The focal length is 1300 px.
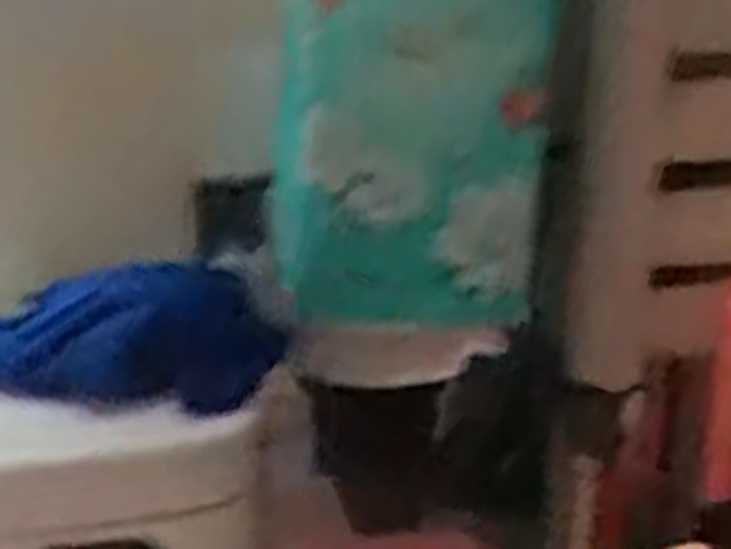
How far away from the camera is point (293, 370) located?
2.433 feet

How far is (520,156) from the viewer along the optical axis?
33.28 inches

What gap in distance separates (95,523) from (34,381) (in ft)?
0.280

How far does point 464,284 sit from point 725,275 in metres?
0.195

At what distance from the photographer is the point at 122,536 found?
26.22 inches

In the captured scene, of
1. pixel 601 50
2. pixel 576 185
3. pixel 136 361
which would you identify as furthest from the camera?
pixel 601 50

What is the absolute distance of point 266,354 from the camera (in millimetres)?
710

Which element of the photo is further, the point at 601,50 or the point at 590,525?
the point at 601,50

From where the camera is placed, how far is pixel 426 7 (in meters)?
0.803

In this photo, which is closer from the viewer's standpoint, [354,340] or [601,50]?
[354,340]

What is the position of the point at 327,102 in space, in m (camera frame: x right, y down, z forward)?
(-0.022, -0.099, 0.751)

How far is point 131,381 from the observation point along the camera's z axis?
0.686 m

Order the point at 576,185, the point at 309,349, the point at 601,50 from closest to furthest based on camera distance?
the point at 309,349
the point at 576,185
the point at 601,50

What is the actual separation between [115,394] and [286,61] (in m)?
0.214

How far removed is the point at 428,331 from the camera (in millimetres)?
749

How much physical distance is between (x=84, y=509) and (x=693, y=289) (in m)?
0.412

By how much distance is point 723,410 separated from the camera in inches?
31.28

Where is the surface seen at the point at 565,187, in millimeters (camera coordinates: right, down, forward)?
(130, -56, 872)

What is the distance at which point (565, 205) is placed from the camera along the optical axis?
0.872 m

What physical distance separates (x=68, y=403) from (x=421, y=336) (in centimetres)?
20.4

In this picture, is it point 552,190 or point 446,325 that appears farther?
point 552,190

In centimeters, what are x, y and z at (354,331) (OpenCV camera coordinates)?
(-0.7, 3.3, 74.0)

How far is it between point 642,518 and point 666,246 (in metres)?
0.180
